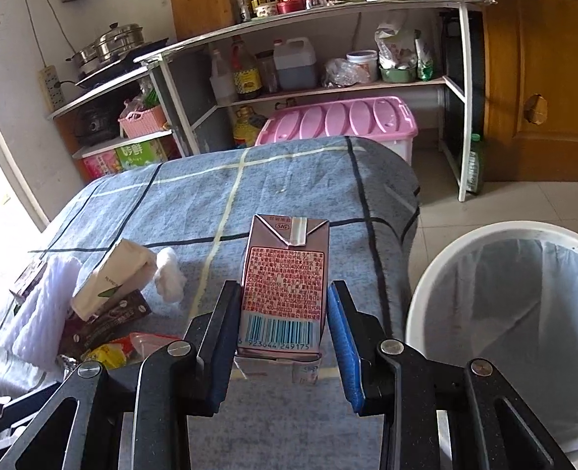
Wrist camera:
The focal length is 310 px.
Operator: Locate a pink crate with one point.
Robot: <343, 120>
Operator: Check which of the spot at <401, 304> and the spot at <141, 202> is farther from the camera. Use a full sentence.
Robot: Of the spot at <401, 304> and the spot at <141, 202>, the more remote from the camera is the spot at <141, 202>.
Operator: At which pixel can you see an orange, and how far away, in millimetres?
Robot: I'd need a view that shows the orange, and this one doesn't.
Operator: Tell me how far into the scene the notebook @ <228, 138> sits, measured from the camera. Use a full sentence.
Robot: I'd need a view that shows the notebook, and this one doesn't.
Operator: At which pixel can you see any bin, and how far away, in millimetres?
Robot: <527, 328>, 270mm
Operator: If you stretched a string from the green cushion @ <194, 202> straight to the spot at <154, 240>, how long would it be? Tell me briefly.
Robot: I don't see a green cushion.
